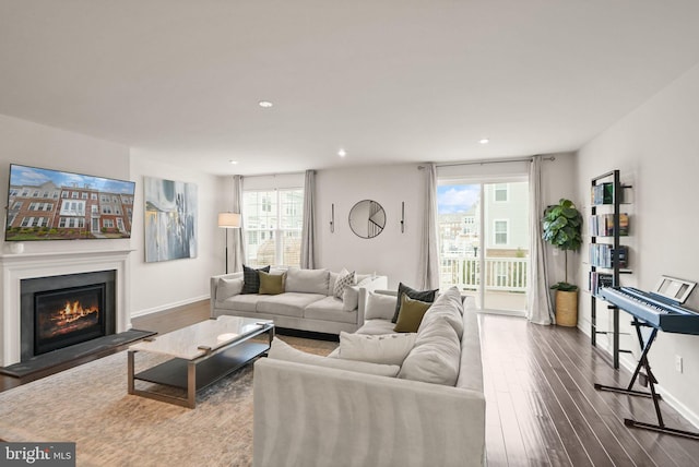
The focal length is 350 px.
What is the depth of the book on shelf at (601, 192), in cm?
362.5
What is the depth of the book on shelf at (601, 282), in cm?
378.1
